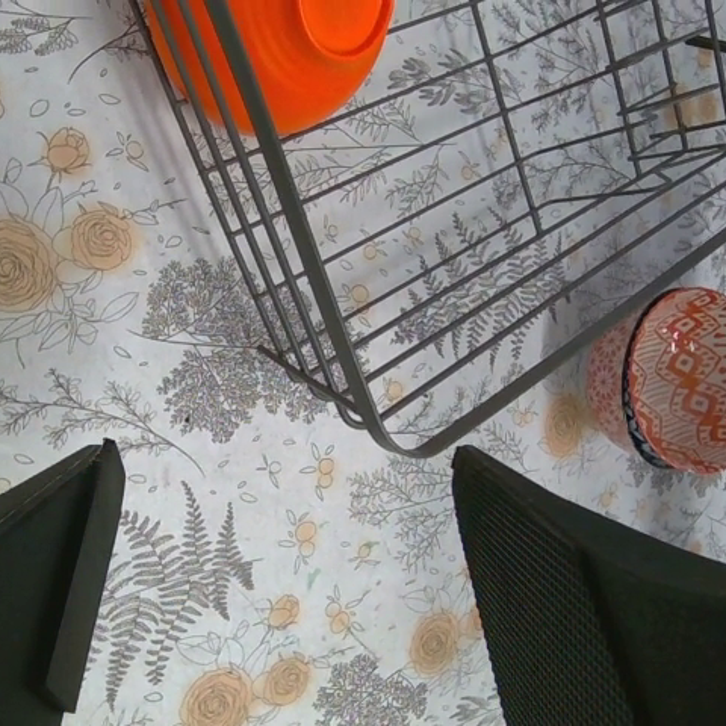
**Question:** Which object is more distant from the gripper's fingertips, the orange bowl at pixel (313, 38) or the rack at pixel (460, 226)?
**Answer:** The rack

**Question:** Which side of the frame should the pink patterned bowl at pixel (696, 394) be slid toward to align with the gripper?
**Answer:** Left

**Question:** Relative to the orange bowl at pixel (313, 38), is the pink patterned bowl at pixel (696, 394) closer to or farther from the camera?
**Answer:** Farther

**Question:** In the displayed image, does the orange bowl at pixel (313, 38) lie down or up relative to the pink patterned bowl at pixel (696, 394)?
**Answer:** Up

